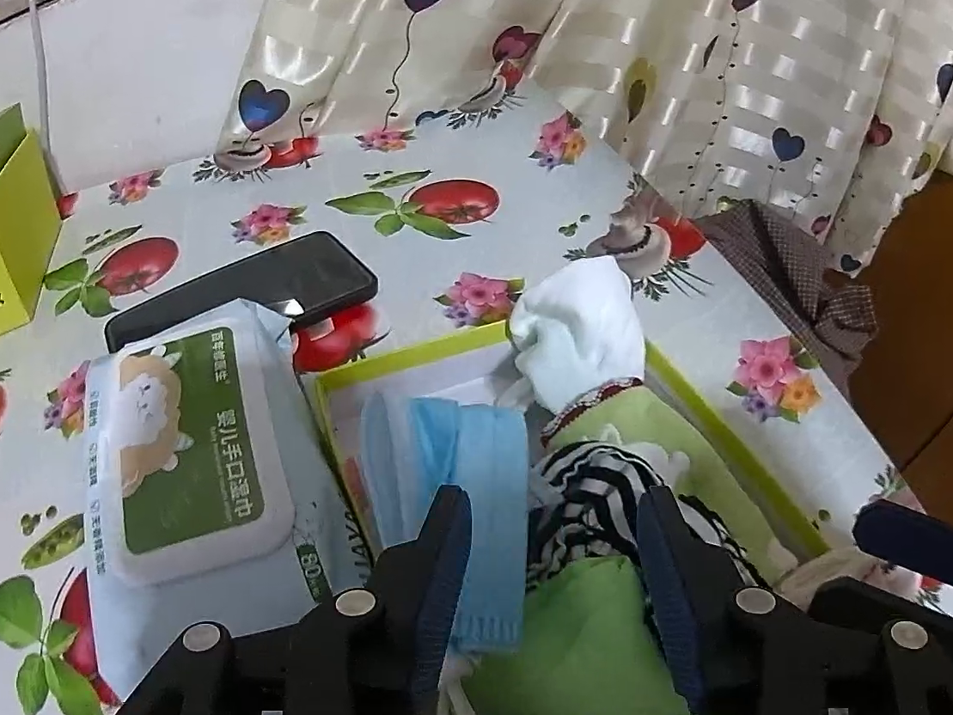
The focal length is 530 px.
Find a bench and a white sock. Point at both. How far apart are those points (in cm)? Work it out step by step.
Bench: pixel (416, 169), depth ~ 41.6 cm
White sock: pixel (583, 324), depth ~ 22.6 cm
Difference in the image plane ~ 19.6 cm
Depth difference = 41.6 - 22.6 = 19.0 cm
Distance = sqrt(difference in the image plane**2 + depth difference**2) = sqrt(19.6**2 + 19.0**2) = 27.3 cm
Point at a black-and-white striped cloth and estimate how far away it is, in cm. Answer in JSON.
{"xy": [596, 504], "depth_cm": 18.4}
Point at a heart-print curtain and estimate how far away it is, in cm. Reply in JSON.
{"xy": [682, 6], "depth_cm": 41.8}
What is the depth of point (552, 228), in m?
0.37
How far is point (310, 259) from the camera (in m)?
0.30
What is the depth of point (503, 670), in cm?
14.2
